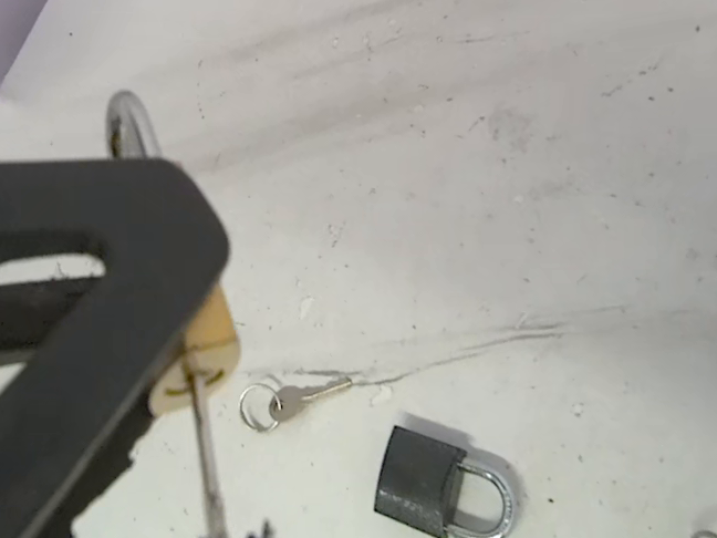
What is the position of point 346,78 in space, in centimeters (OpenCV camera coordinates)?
(-0.8, -9.8, 40.0)

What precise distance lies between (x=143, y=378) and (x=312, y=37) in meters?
0.369

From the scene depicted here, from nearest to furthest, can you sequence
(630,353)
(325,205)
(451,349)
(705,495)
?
(705,495), (630,353), (451,349), (325,205)

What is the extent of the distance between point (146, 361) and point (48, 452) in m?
0.013

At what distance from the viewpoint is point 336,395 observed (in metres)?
0.344

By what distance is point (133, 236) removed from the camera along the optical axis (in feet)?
0.271

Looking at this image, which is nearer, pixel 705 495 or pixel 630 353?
pixel 705 495

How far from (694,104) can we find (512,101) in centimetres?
7.1

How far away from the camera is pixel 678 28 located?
335 millimetres

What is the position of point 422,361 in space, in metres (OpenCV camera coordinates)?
(0.023, 0.034, 0.334)

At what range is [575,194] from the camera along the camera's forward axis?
1.081 ft

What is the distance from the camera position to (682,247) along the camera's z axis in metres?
0.307

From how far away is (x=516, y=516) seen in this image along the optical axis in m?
0.301

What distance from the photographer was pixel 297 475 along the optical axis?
33.9 centimetres

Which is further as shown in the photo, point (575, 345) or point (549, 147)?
point (549, 147)

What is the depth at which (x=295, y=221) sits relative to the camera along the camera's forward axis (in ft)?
1.258

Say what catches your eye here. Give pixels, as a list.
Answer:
- thin silver key (208, 469)

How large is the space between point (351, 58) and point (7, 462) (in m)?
0.360
